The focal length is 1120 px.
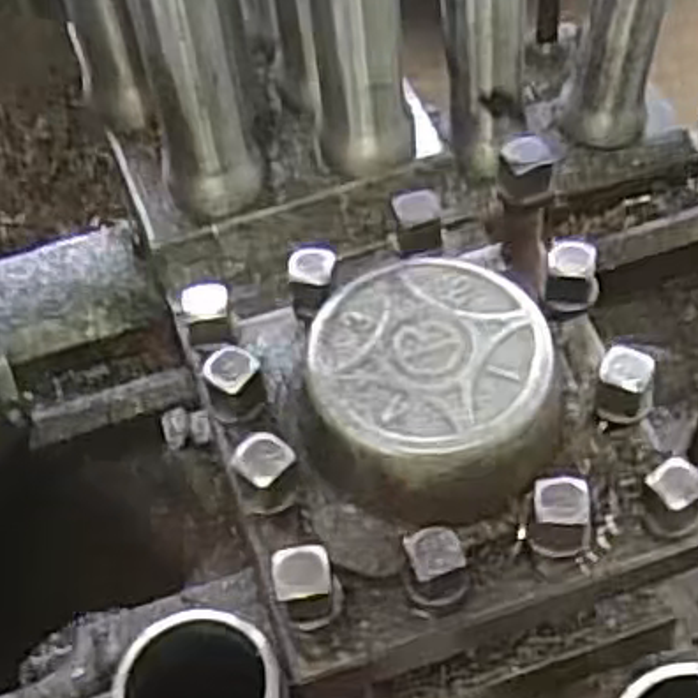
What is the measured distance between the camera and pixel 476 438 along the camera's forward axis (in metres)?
0.352

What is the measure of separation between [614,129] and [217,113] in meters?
0.264

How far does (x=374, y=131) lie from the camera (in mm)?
643

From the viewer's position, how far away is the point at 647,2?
2.145ft

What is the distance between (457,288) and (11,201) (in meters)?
1.644

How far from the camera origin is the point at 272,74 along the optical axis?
0.683 meters

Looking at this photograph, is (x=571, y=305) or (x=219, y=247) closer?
(x=571, y=305)

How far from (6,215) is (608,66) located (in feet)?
4.593

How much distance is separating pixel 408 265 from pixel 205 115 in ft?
0.808

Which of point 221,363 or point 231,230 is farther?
point 231,230

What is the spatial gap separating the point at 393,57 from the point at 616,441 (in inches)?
11.58

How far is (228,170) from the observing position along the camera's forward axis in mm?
630

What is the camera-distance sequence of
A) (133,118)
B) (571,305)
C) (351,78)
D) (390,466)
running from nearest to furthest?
(390,466), (571,305), (351,78), (133,118)

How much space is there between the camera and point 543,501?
0.350 metres

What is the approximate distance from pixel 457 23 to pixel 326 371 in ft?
1.131

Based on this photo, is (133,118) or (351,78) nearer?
(351,78)

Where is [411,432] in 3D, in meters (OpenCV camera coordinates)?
(0.020, 0.027, 0.354)

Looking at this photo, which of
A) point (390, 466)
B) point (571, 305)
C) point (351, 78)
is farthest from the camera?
point (351, 78)

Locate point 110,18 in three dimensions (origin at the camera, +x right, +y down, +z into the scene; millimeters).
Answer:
(-135, -186, 645)

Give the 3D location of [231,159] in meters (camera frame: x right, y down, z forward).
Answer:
(-0.065, -0.104, 0.625)

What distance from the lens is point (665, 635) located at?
17.87 inches

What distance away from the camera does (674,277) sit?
2.617 feet

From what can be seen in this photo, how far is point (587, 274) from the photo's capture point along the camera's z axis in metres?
0.400
